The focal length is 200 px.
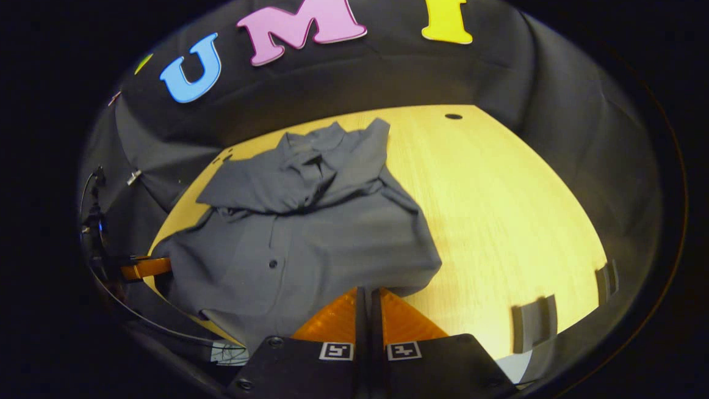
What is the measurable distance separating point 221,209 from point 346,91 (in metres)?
0.54

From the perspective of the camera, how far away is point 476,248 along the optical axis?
203 mm

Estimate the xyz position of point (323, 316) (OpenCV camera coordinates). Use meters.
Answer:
(-0.019, 0.079, 0.096)

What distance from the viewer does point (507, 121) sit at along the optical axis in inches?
19.80

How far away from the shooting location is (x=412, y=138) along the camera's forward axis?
43.5 cm

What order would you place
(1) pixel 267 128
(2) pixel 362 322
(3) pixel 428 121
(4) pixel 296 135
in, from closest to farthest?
1. (2) pixel 362 322
2. (3) pixel 428 121
3. (4) pixel 296 135
4. (1) pixel 267 128

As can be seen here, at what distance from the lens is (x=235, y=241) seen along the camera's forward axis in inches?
11.90

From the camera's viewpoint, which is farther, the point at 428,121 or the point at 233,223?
the point at 428,121

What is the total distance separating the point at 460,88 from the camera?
0.50 meters

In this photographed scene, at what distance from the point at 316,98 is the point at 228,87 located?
340 mm

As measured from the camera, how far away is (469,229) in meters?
0.23

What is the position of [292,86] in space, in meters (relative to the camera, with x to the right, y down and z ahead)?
(-0.207, -0.423, 0.520)

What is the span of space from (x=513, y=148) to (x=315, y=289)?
19.69 inches

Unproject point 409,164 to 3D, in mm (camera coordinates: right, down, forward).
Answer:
(104, -78, 360)

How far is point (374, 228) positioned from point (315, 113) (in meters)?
0.57

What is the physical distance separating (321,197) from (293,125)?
1.774 ft

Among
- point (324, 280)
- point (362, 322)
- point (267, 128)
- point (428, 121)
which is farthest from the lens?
point (267, 128)

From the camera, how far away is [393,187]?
28.8 cm

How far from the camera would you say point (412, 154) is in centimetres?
38.3

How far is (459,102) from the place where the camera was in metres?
0.55

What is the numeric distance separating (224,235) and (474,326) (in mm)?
432

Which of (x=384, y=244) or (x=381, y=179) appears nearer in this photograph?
(x=384, y=244)

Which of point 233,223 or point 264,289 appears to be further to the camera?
point 233,223
